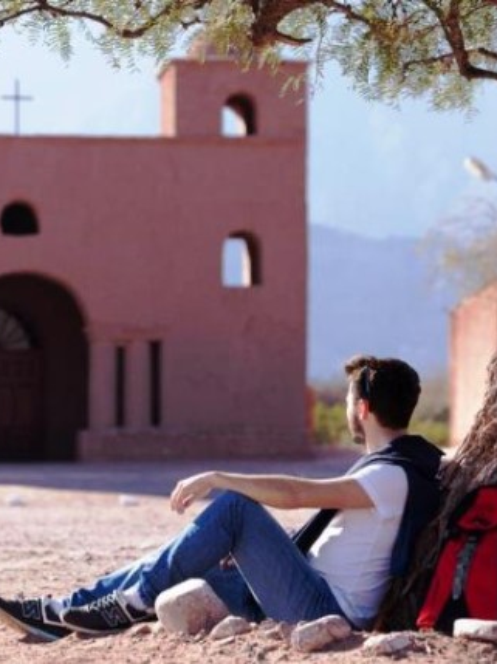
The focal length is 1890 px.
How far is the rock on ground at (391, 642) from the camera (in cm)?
663.3
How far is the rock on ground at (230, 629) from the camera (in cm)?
719.1
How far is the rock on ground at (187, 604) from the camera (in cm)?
727.0
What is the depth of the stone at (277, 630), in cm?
707.4
